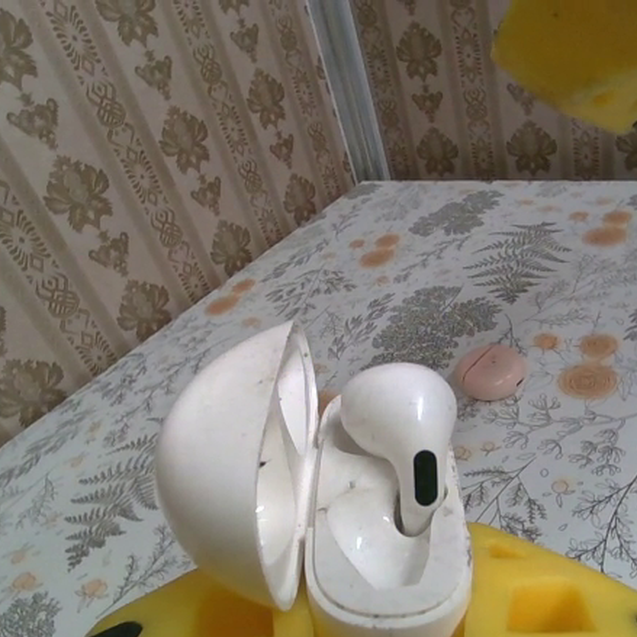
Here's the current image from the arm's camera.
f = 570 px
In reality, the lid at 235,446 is 0.02 m wide.
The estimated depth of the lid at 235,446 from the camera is 0.06 m.
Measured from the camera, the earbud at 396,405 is 0.07 m away.
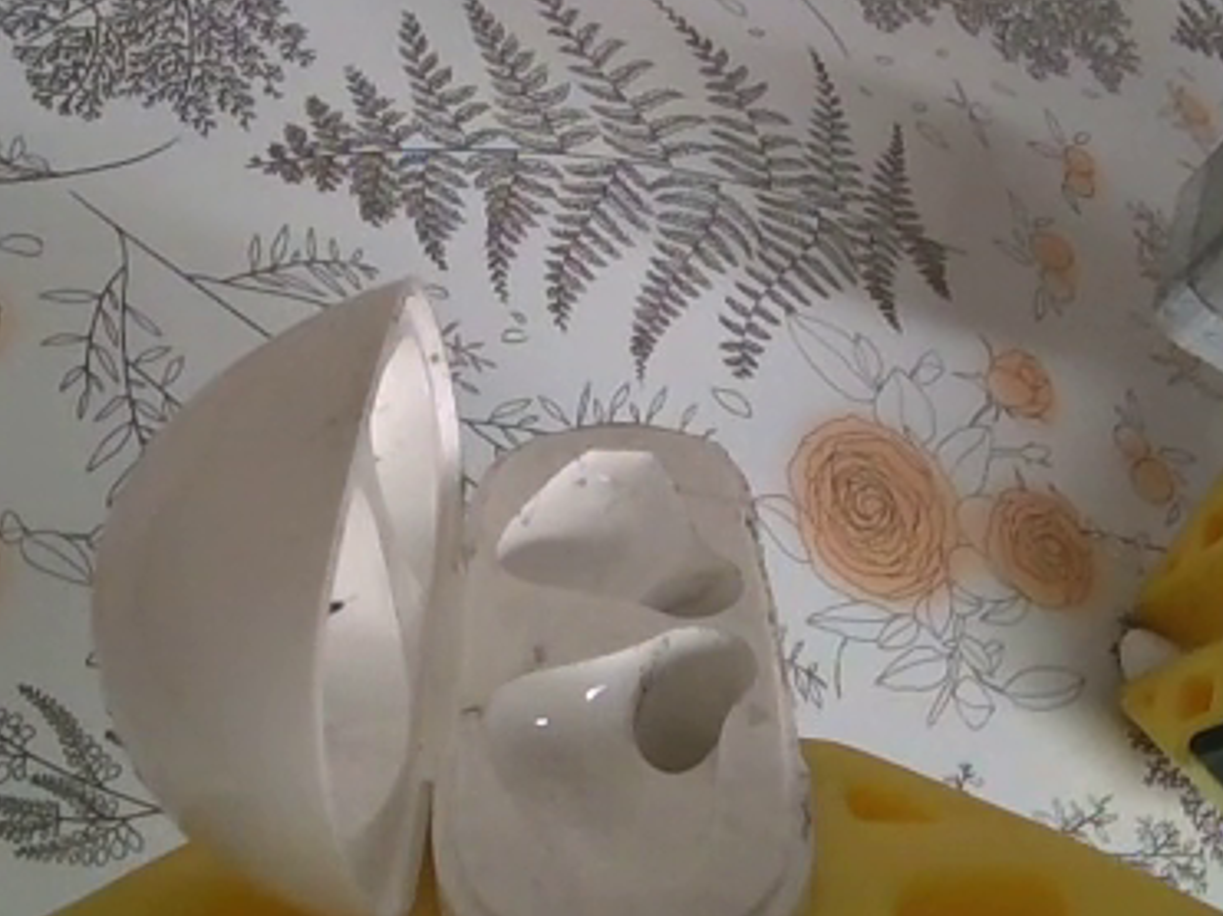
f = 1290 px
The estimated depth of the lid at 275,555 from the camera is 0.06 m.
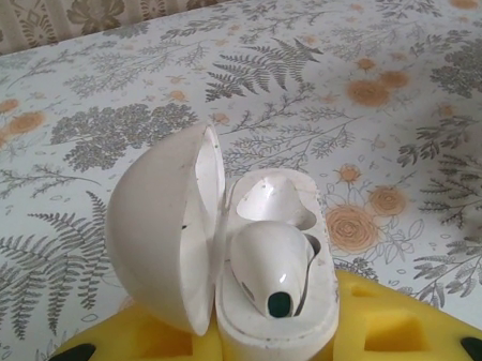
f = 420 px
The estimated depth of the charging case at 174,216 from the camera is 0.06 m.
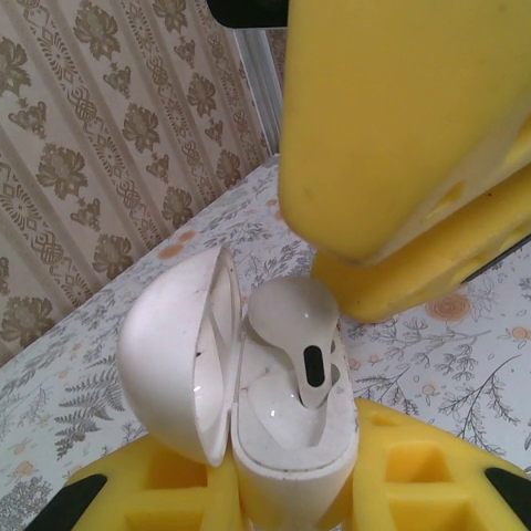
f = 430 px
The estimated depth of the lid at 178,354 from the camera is 0.06 m.
